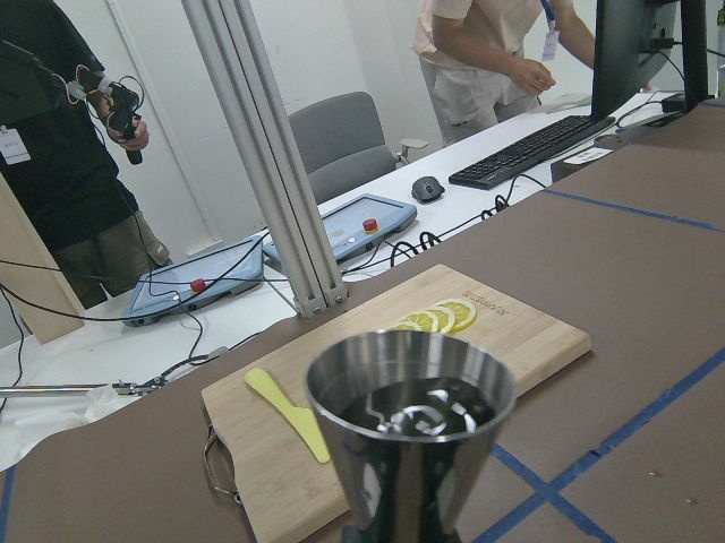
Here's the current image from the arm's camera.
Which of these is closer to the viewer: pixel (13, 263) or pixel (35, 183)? pixel (13, 263)
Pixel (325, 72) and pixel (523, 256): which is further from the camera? pixel (325, 72)
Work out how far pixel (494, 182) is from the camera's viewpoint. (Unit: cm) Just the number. 117.2
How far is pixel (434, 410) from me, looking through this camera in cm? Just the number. 20.6
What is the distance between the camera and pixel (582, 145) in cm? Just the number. 121.8
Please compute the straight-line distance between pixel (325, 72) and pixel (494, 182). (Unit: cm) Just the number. 168.9
